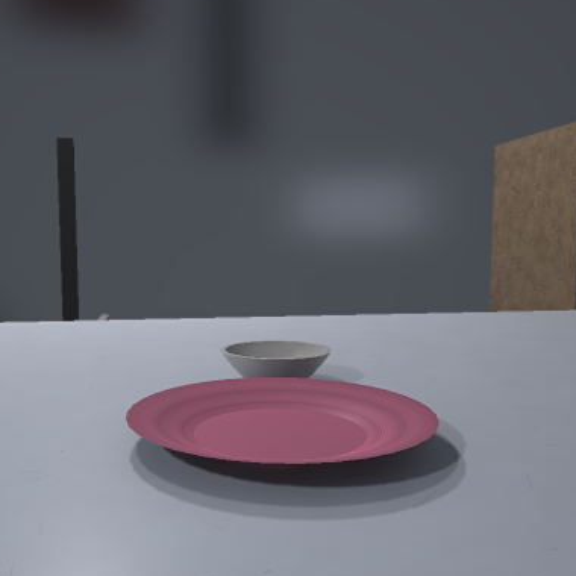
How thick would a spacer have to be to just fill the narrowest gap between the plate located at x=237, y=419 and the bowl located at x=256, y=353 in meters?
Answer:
0.016
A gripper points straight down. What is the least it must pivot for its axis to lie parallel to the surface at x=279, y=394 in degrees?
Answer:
70
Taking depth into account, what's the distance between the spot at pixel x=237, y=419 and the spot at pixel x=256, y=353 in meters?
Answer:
0.165
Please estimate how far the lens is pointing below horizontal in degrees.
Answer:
4
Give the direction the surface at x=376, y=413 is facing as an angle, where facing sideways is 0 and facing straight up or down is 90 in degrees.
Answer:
70
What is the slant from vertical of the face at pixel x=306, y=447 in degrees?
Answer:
90
